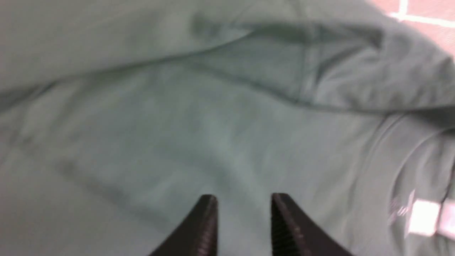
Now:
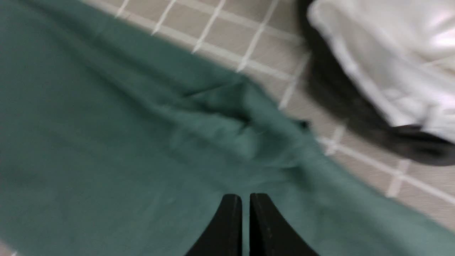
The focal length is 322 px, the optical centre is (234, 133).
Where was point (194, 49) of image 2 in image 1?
out of view
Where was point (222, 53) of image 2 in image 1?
out of view
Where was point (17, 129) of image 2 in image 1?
out of view
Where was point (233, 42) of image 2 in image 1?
out of view
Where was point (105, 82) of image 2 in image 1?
out of view
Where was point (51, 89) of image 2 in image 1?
out of view
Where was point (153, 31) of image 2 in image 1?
out of view
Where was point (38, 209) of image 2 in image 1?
out of view
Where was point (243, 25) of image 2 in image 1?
out of view
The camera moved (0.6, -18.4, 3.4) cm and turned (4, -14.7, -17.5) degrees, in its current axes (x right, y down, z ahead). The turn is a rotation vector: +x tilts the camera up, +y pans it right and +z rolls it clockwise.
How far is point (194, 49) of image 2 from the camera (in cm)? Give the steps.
Match in image 1: out of view, so can't triangulate
Depth ≈ 31.0 cm
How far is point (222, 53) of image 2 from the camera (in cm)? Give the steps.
Match in image 1: out of view, so can't triangulate
Depth ≈ 30.2 cm
